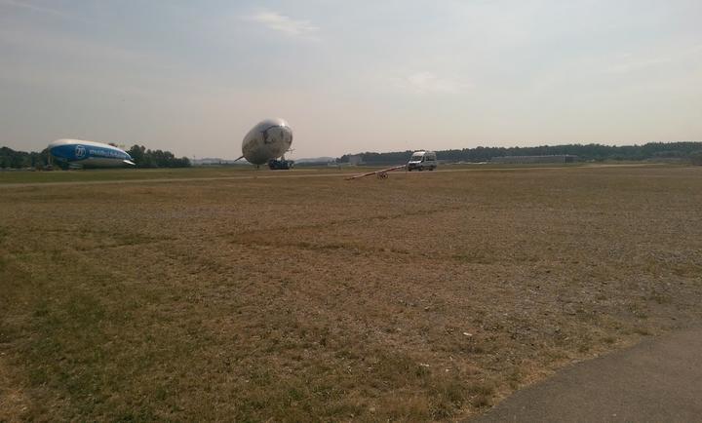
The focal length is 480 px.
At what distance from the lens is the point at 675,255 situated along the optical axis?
1090 centimetres

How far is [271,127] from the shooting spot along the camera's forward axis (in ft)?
250

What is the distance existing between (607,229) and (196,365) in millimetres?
13620

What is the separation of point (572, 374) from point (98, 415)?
4709 mm

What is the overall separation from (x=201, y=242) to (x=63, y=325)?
20.9 ft

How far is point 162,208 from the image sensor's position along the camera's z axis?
2133 centimetres

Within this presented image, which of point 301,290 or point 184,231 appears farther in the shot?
point 184,231

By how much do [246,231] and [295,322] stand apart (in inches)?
341

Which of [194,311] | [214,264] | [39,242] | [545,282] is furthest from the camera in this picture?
[39,242]

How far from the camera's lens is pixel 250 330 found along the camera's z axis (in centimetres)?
654

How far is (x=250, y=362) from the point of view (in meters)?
5.56

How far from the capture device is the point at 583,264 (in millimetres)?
10188

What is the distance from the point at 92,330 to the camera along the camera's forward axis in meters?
6.53

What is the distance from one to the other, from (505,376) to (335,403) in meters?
1.83

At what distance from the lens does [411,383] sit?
4.94 metres

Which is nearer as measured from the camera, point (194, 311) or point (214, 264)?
point (194, 311)

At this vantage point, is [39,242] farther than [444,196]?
No

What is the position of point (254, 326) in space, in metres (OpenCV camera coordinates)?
(-1.35, 1.61, 6.72)

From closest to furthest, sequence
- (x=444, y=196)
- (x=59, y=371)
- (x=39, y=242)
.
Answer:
1. (x=59, y=371)
2. (x=39, y=242)
3. (x=444, y=196)

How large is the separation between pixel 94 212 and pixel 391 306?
16410mm

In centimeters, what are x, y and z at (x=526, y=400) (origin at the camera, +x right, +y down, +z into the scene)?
(165, 177, 450)

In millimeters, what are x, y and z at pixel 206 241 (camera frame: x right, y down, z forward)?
(-4022, 826, 13312)

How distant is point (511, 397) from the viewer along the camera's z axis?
15.0ft
